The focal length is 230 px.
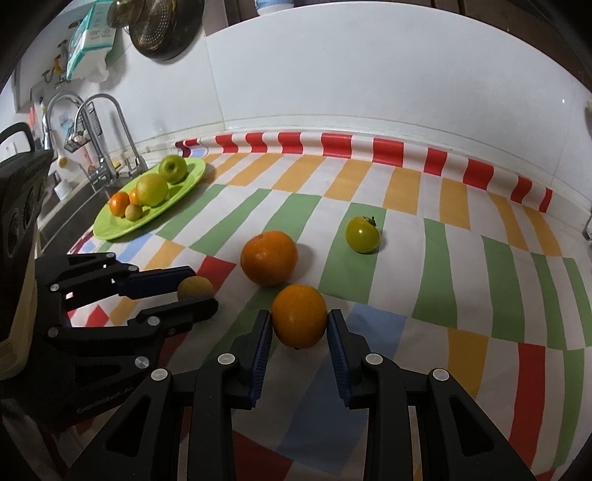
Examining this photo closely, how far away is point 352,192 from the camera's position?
0.808 feet

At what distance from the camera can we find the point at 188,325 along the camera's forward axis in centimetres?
11.8

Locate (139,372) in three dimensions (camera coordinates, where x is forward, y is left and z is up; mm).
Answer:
(70, 68, -50)

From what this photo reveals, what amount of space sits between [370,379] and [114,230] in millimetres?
346

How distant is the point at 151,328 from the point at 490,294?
0.235m

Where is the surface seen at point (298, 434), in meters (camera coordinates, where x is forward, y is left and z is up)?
(0.097, 0.001, -0.100)

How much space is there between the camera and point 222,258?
198 mm

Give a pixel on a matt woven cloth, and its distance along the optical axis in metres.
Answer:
(425, 266), 0.165 metres

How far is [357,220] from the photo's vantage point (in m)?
0.175

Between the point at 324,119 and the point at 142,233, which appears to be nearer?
the point at 142,233

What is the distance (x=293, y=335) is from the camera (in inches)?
4.20

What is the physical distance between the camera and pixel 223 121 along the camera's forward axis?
36.9 cm

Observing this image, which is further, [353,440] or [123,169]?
[123,169]

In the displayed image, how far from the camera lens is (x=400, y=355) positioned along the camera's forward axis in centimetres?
12.2

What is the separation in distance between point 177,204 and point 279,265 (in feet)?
0.712

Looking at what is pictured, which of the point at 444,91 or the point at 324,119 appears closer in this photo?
the point at 444,91

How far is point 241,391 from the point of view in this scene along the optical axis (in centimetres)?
6.7

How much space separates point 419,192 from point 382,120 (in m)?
0.121
